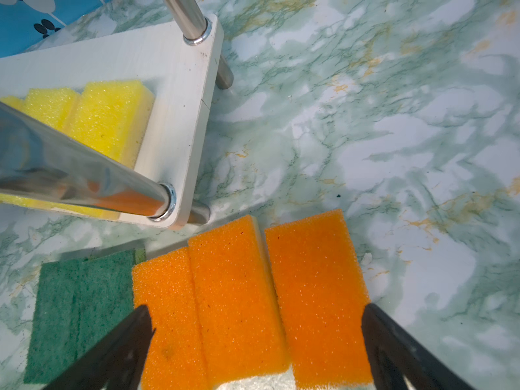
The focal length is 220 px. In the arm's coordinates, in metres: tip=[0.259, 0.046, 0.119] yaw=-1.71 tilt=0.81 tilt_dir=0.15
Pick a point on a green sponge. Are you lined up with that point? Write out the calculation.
Green sponge: pixel (84, 300)
Spot straight below the gripper: (284, 290)
Error right in the image ≈ -0.217 m
Error up in the image ≈ -0.015 m
Image right, in the arm's axes = (cos(yaw), sin(yaw)) = (cos(-1.71), sin(-1.71)) = (-0.139, -0.990)
Image up, in the arm's axes = (-sin(yaw), cos(yaw)) = (0.990, -0.139)
Move = error right · image right + error up · image up = -0.217 · (-0.139, -0.990) + (-0.015) · (0.990, -0.139) = (0.015, 0.217) m
New position = tip + move = (0.259, 0.046) + (0.015, 0.217) = (0.274, 0.263) m
Length of the move = √(0.015² + 0.217²) = 0.218 m
Lined up (within 0.02 m)? 0.218 ≥ 0.02, so no
